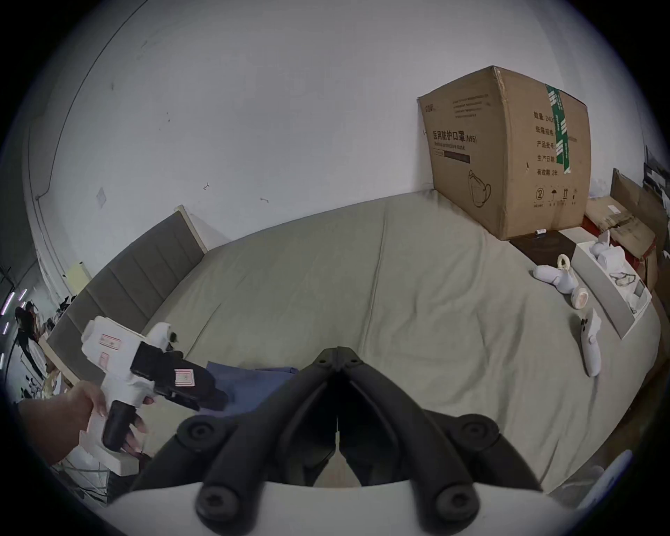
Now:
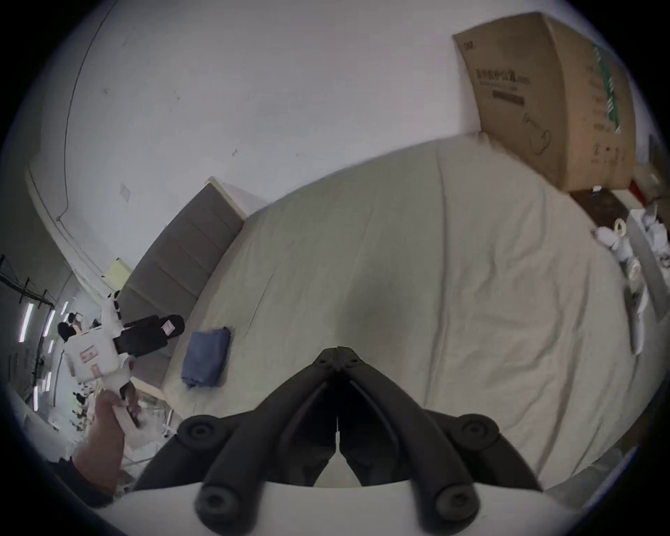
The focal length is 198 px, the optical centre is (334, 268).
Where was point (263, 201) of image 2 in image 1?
[225, 238]
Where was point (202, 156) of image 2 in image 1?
[177, 183]
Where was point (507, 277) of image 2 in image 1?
[429, 319]
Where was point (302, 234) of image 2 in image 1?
[250, 274]
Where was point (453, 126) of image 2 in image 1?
[406, 184]
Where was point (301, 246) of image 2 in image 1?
[247, 284]
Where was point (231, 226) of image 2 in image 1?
[191, 257]
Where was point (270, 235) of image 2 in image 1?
[223, 271]
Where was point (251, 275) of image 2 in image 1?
[199, 306]
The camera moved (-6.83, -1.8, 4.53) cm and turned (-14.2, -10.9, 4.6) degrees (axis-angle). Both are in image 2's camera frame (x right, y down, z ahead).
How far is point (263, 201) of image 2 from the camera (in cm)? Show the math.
Same point in image 1: (225, 238)
Lens distortion: too large to triangulate
Estimated depth ~ 118.5 cm
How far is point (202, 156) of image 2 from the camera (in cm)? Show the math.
Same point in image 1: (177, 183)
Lens distortion: too large to triangulate
Estimated depth ~ 93.3 cm
